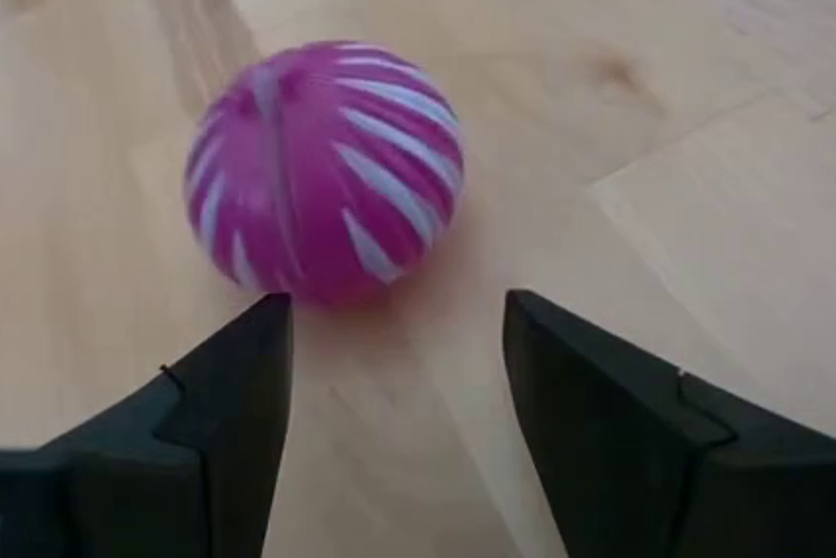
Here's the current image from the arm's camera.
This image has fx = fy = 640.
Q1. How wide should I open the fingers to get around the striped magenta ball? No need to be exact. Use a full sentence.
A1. The width of the striped magenta ball is 51 millimetres.

